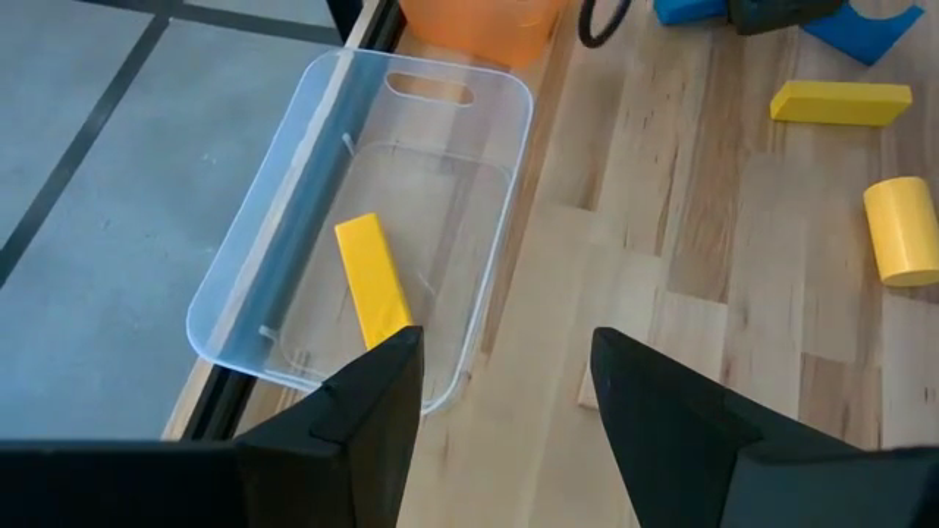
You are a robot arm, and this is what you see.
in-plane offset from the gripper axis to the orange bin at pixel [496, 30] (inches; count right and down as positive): 0.2, -4.0
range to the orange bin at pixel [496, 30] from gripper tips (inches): 12.1
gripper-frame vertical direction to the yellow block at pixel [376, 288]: down
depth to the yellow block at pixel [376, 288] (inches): 11.7
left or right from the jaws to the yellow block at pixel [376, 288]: left
